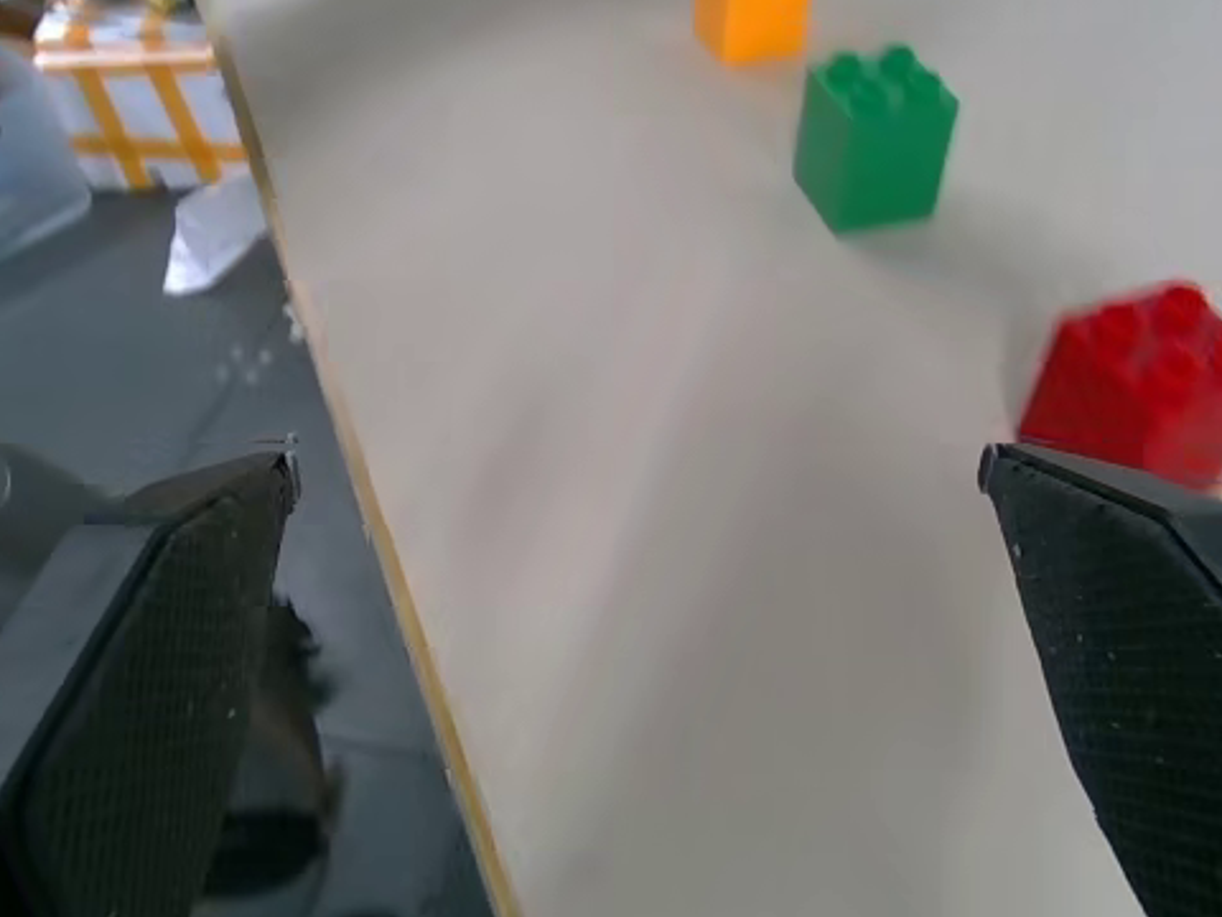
### When pixel columns are numbered from the left, which object has the smaller column index, the red cube seen at (1159, 388) or the green cube seen at (877, 115)?
the green cube

### Which direction, right or left from the camera's perspective, does the green cube seen at (877, 115) travel if someone pushes it directly away from the red cube seen at (1159, 388)?
left

